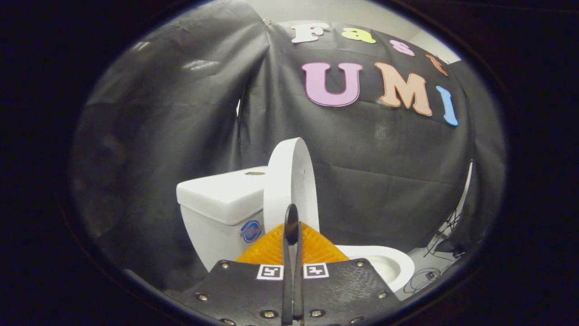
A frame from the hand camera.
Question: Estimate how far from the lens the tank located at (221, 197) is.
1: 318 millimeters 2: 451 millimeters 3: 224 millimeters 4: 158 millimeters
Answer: 4

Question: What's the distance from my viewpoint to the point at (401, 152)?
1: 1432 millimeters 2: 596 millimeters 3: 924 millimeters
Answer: 2

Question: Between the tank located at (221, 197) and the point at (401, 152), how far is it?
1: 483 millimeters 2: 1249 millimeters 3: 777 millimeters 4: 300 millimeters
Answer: 3

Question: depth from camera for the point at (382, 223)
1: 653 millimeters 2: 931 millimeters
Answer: 1

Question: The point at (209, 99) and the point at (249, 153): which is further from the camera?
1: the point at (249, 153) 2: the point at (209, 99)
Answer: 1

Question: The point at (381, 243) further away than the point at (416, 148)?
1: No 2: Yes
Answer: 2

